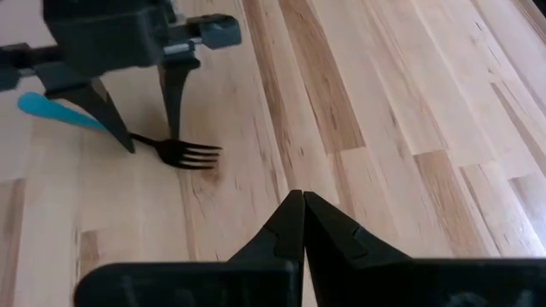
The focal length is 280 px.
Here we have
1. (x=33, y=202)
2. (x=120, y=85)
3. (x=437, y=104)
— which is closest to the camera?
(x=33, y=202)

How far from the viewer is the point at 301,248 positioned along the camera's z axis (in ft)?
0.209

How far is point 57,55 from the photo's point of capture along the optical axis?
0.187 metres

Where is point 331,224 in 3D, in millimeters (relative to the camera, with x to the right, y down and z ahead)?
(16, 19, 75)

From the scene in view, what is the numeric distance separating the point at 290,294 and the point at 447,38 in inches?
16.35

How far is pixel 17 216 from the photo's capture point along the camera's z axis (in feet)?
0.764

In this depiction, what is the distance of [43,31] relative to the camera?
303mm

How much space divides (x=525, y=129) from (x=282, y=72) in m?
0.279

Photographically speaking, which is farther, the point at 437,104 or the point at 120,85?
the point at 437,104

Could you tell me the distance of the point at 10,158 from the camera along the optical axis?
0.250m

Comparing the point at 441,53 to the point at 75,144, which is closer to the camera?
the point at 75,144

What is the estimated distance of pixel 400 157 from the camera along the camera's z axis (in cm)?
28.1

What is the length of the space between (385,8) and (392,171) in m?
0.225

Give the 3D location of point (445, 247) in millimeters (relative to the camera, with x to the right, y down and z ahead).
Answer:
(156, 85, 251)

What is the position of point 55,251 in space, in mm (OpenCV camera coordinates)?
(-172, 78, 225)

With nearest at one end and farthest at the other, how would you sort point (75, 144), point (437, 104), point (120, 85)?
point (75, 144) < point (120, 85) < point (437, 104)

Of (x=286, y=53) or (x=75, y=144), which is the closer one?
(x=75, y=144)

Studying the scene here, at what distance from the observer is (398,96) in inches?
12.19

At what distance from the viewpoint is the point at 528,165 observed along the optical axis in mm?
290

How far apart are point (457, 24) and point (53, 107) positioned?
0.474 metres

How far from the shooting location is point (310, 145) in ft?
0.914

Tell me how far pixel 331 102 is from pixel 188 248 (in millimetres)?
198

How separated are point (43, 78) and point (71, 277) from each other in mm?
149
